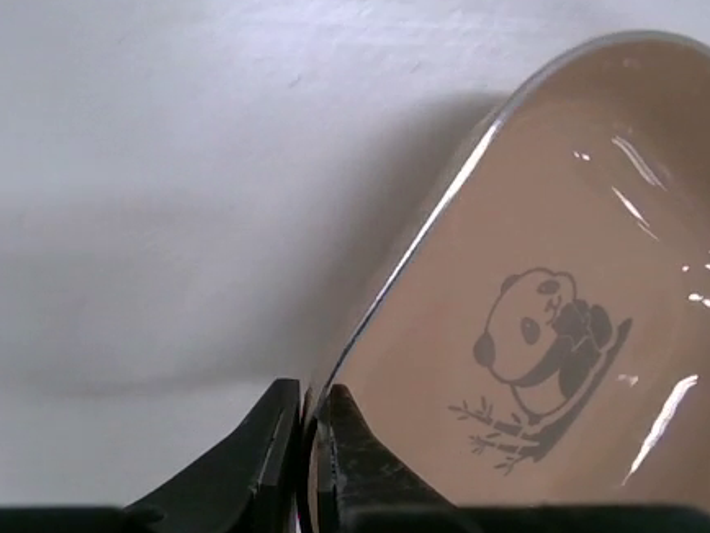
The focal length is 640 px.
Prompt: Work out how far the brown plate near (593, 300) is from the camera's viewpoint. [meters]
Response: 0.173 m

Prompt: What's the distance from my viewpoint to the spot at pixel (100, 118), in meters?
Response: 0.153 m

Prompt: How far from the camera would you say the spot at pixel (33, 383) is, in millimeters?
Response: 159 mm

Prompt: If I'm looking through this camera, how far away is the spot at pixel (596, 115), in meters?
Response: 0.160 m

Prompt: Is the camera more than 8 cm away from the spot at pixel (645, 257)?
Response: yep

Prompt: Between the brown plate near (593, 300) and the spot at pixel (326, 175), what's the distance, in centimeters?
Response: 7.8 cm

